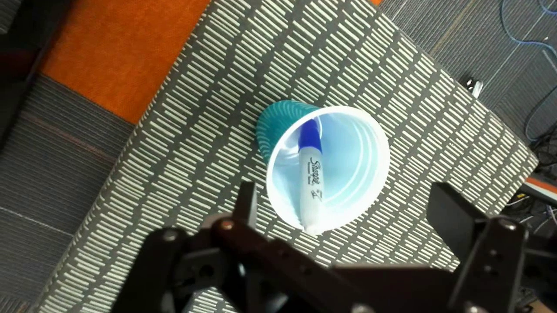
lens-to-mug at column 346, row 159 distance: 271 mm.
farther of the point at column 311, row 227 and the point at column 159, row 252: The point at column 311, row 227.
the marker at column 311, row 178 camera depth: 253 mm.
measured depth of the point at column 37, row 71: 700 mm.
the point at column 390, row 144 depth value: 374 mm.
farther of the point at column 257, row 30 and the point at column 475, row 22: The point at column 475, row 22.
